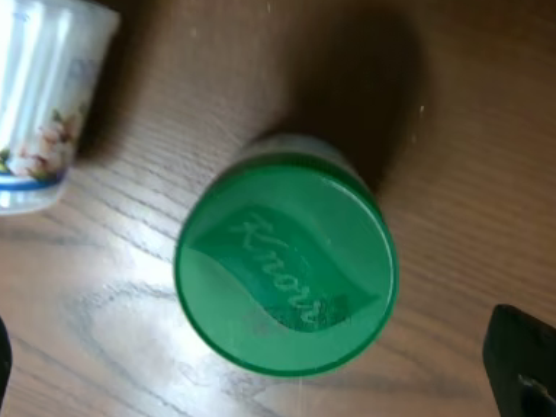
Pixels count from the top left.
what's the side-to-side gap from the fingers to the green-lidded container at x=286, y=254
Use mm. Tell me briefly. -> Estimate: 14 mm right.
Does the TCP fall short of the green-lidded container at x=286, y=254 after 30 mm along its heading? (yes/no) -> yes
